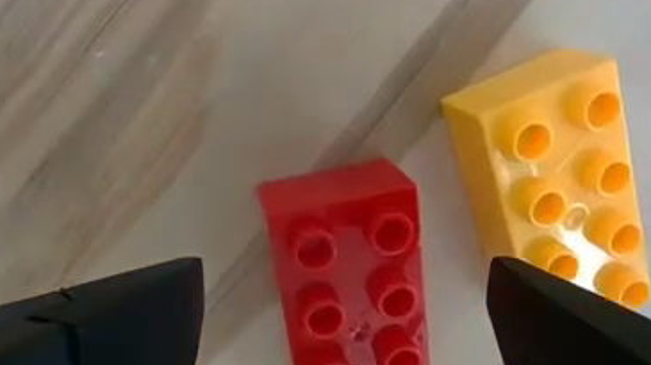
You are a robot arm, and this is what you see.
In the picture, if the red block at pixel <345, 232> slid a little to the right, would the sideways gap between the red block at pixel <345, 232> and the yellow-orange block at pixel <537, 129> widen?
no
With only leftward moves allowed in the camera's view, which of the yellow-orange block at pixel <537, 129> or the red block at pixel <345, 232> should be moved to close the gap between them?
the yellow-orange block
